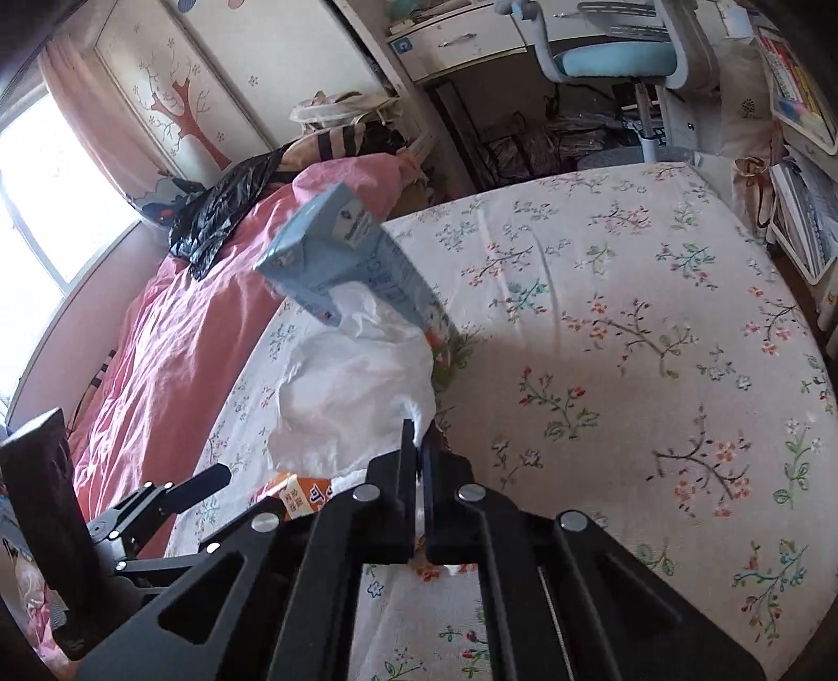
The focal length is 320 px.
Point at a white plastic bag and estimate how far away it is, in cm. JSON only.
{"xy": [350, 384], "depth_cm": 14.5}
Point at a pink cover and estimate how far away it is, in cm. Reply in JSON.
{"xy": [187, 337], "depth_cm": 37.7}
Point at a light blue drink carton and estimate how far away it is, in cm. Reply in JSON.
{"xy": [330, 244], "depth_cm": 13.9}
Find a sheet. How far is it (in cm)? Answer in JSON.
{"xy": [641, 379], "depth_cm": 14.2}
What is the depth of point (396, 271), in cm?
16.8
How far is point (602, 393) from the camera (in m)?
0.15
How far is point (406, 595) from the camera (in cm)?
12.8
